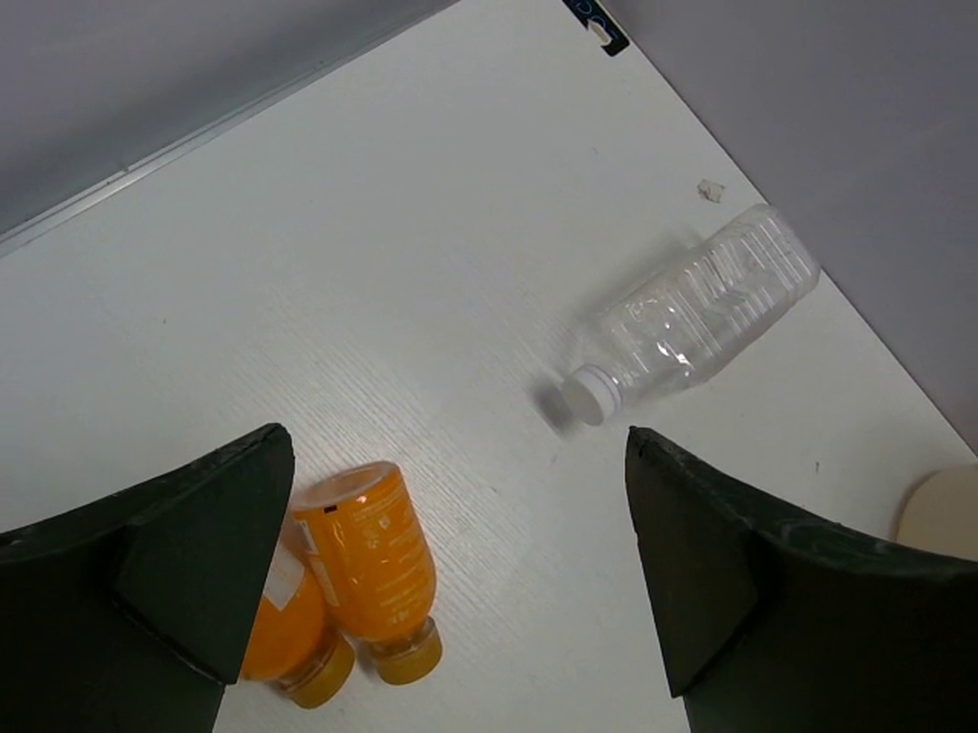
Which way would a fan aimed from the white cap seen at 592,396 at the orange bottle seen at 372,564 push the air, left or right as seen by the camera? left
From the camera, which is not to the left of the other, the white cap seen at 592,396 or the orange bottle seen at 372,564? the white cap
